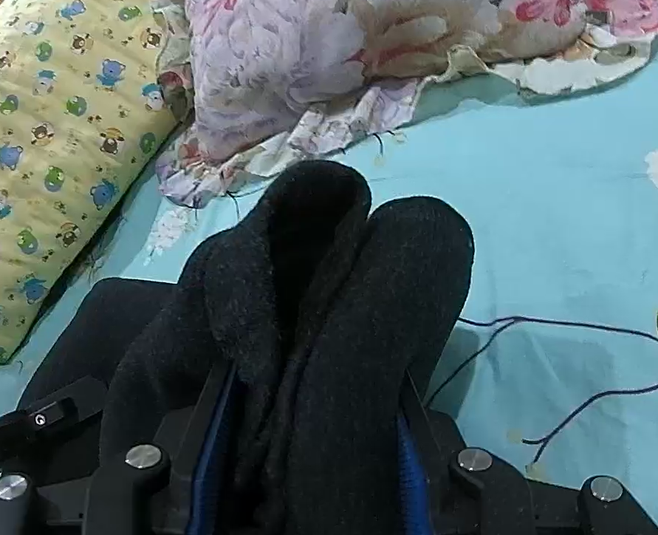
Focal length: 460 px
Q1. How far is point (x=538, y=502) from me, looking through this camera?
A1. about 2.9 in

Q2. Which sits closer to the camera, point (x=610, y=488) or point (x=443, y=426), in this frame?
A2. point (x=610, y=488)

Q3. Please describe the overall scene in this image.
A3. A gripper with black and blue parts is holding a folded piece of dark fabric above a light blue sheet. Behind it are a floral item with a ruffled edge and a yellow item printed with small cartoon figures. Some thin dark strings extend across the sheet on the right.

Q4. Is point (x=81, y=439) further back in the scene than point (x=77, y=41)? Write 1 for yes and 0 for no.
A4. 0

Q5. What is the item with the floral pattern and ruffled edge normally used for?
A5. It appears to be a pillow, which is normally used to support the head while resting or sleeping.

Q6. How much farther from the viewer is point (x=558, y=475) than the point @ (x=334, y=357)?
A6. about 1.1 in

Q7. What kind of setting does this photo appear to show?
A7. The photo appears to show the top of a bed covered with a light blue sheet.

